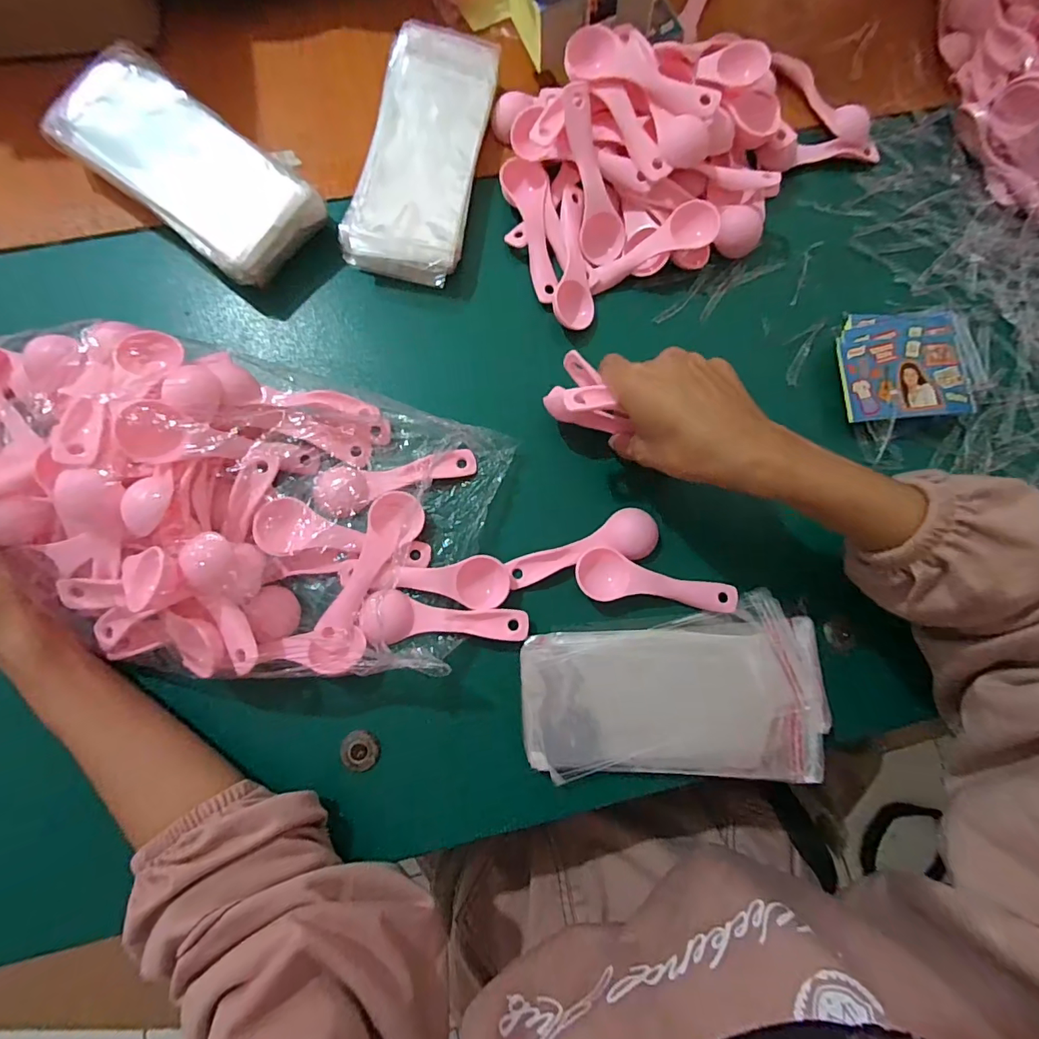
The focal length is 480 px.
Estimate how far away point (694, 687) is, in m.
0.31
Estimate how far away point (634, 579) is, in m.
0.33
